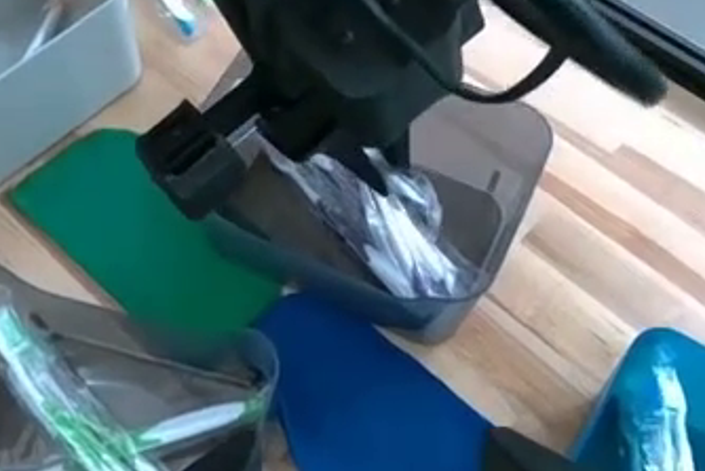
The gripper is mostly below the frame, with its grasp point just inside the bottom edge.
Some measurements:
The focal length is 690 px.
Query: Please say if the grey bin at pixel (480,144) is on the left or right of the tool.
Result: I'd say right.
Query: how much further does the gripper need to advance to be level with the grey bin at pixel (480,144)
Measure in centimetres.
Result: 36.1 centimetres ahead.
